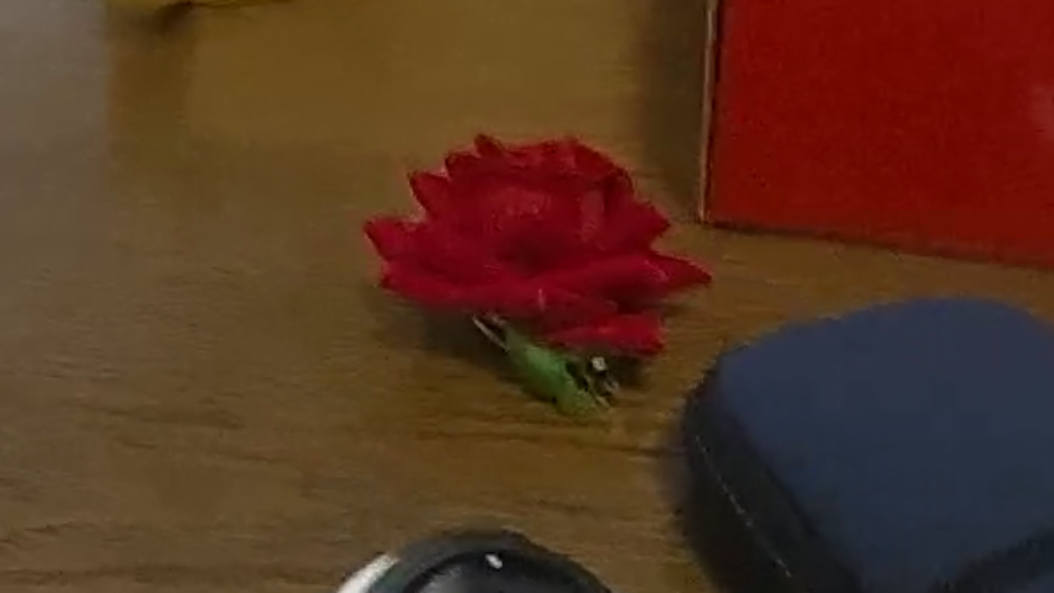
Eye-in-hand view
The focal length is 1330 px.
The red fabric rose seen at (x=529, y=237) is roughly 52 millimetres across.
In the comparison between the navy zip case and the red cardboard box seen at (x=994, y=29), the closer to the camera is the navy zip case.
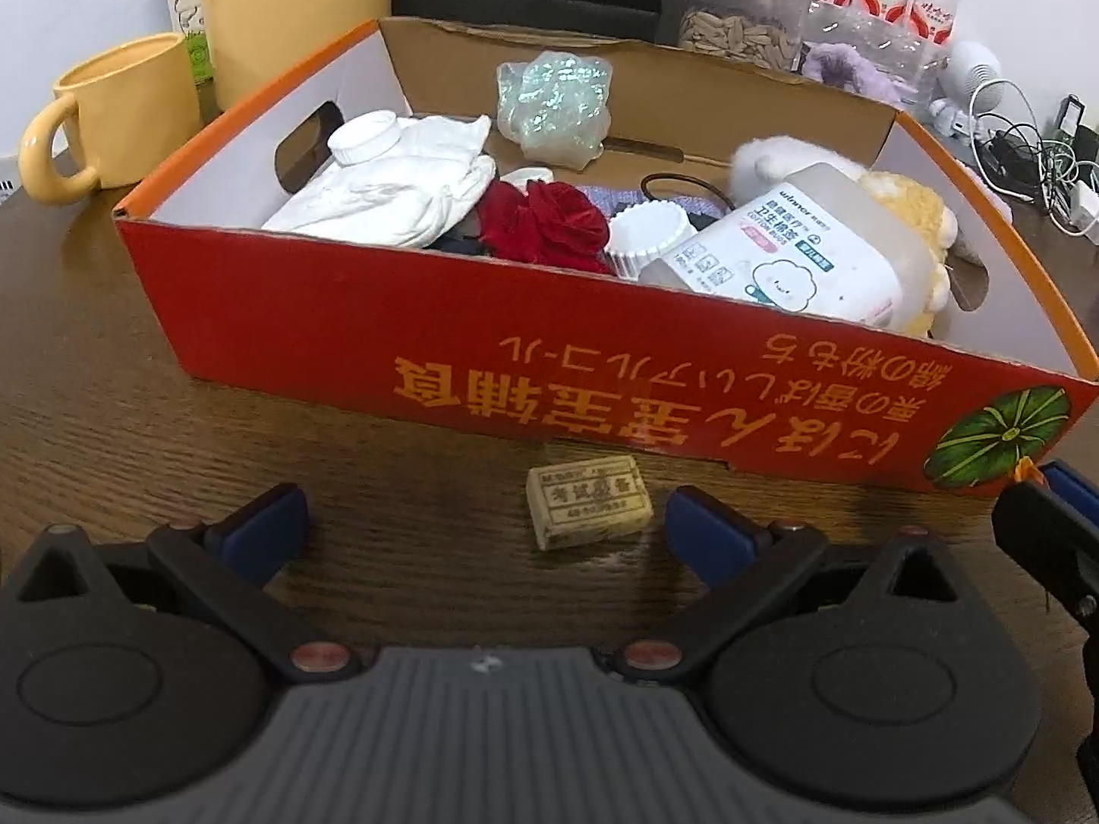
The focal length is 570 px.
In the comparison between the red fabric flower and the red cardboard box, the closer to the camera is the red cardboard box.
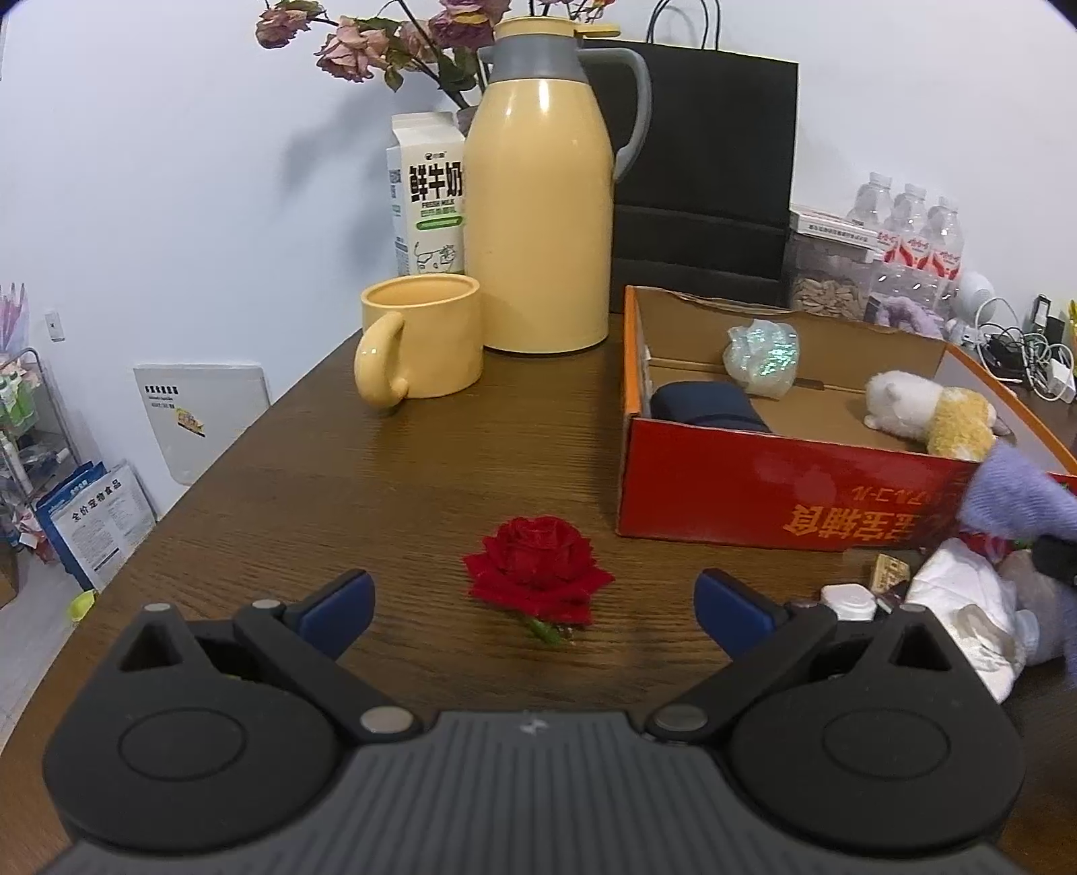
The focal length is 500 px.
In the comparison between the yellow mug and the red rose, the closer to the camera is the red rose.
